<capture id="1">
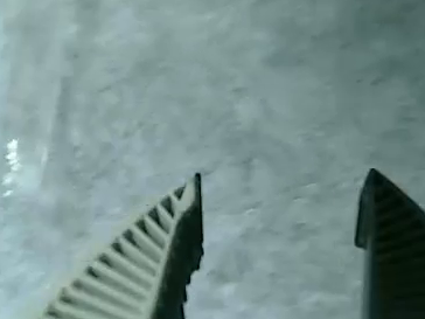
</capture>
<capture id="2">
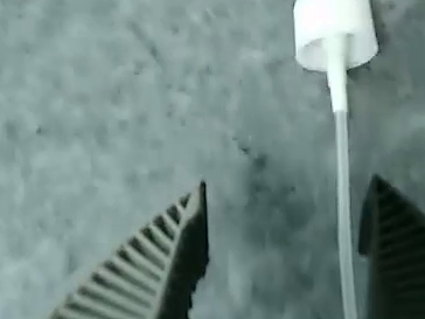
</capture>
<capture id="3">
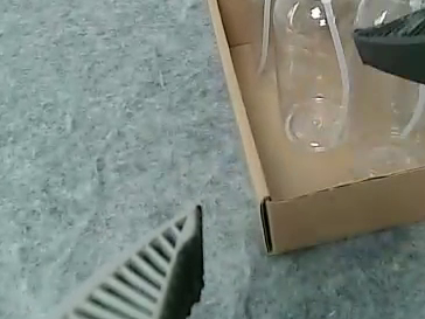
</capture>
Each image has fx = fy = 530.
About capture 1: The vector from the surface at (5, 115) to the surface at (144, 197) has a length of 91 millimetres.
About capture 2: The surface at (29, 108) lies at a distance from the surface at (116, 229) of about 49 millimetres.
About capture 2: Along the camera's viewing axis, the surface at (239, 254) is 150 millimetres out.
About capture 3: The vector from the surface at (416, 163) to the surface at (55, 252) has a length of 188 millimetres.
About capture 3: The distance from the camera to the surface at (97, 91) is 350 millimetres.
